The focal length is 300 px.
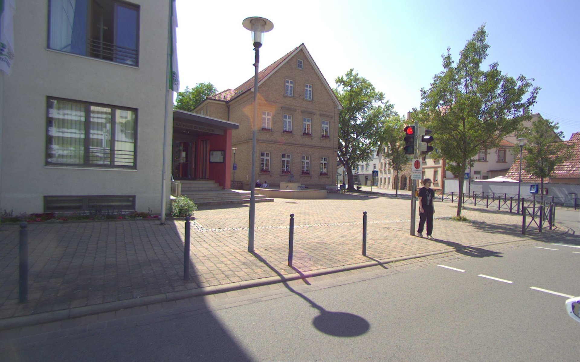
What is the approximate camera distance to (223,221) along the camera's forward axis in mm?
9087

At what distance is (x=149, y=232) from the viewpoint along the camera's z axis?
715 centimetres

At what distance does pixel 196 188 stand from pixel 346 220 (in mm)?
8386

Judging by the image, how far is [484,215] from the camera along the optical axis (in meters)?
15.2

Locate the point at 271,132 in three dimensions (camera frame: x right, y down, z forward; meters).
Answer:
(-2.14, -5.03, 30.97)

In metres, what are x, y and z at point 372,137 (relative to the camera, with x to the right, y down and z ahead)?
(11.12, -6.06, 41.26)

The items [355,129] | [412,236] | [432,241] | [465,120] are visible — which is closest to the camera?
[432,241]

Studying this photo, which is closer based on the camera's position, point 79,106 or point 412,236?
point 412,236

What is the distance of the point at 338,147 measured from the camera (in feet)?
138

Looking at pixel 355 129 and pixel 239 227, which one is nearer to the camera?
pixel 239 227

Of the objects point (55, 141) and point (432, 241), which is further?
point (55, 141)

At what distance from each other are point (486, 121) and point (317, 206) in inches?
313

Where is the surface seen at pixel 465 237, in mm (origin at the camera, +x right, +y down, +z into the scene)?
(4879, 1489, 8403)

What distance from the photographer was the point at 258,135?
30278 mm

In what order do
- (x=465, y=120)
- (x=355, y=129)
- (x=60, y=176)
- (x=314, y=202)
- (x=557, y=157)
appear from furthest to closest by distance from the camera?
(x=355, y=129), (x=557, y=157), (x=314, y=202), (x=465, y=120), (x=60, y=176)

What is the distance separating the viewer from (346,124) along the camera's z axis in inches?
1557

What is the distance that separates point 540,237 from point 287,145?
24828mm

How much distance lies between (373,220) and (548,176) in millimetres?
32638

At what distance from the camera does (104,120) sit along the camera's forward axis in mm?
9759

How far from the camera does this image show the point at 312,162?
3383cm

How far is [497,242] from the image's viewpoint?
791 cm

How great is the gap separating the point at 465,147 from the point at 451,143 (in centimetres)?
56

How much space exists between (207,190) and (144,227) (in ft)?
24.5
